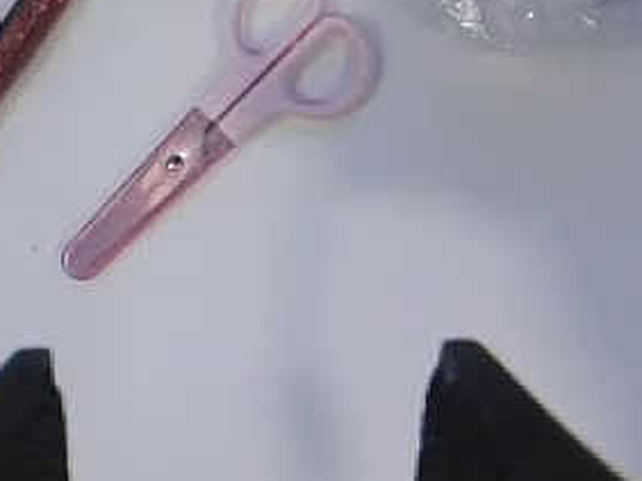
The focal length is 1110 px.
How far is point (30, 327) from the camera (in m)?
0.37
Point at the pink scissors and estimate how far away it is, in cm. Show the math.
Pixel: (258, 87)
Edge pixels: (70, 275), (334, 11)
Size in pixels = √((334 − 70)² + (275 − 11)²) = 373 px
Actual size ≈ 12.1 cm
Depth = focal length × actual size ÷ size in pixels = 1110 × 12.1 ÷ 373 = 36.0 cm
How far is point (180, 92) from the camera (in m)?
0.37
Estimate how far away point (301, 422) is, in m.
0.35
